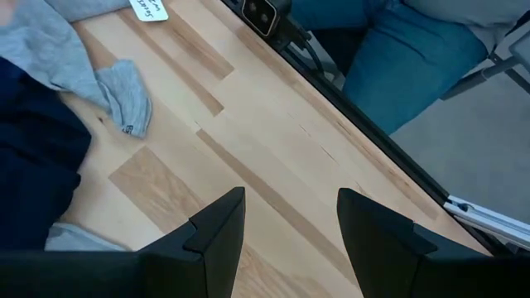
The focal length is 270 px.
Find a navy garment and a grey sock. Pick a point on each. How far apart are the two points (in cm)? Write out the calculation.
Navy garment: at (45, 136), depth ≈ 23.2 cm
Grey sock: at (41, 45), depth ≈ 25.1 cm
Gap in the image plane ≈ 8.9 cm
Depth gap = 25.1 − 23.2 = 1.9 cm
Total distance = √(gap in the image plane² + depth gap²) = √(8.9² + 1.9²) = 9.1 cm
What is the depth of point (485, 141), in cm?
143.3
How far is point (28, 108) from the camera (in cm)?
22.7
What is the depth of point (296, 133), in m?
0.31
